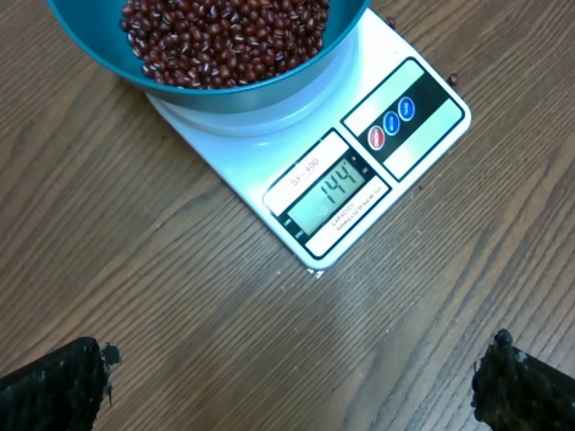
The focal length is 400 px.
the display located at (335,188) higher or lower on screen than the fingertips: Higher
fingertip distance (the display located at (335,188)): 6.7 inches
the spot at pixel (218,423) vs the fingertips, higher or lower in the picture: Lower
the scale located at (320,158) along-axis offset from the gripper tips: 6.9 inches
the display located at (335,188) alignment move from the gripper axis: Right 0.9 inches, down 0.8 inches
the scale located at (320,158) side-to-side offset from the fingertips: Right 0.5 inches
